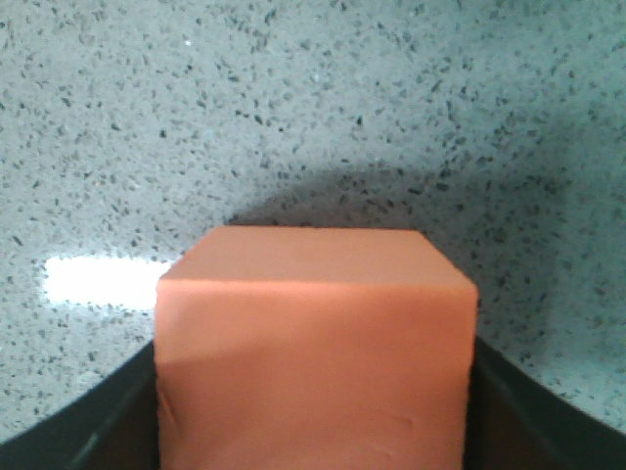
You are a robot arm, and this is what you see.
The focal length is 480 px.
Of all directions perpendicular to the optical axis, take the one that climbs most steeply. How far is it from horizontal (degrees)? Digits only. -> 10
